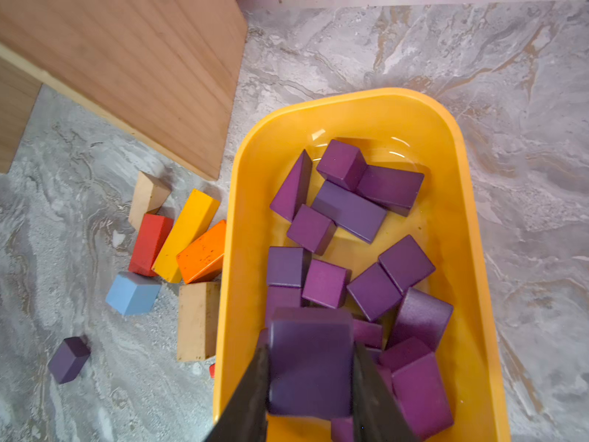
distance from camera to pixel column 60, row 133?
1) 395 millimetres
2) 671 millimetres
1) 395 millimetres
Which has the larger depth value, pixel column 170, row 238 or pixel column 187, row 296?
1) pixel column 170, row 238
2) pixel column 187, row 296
1) pixel column 170, row 238
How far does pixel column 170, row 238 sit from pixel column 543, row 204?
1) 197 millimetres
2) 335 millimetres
2) 335 millimetres
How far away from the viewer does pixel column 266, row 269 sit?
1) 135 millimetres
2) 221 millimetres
2) 221 millimetres
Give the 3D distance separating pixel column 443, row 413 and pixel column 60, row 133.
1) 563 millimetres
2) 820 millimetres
1) 563 millimetres
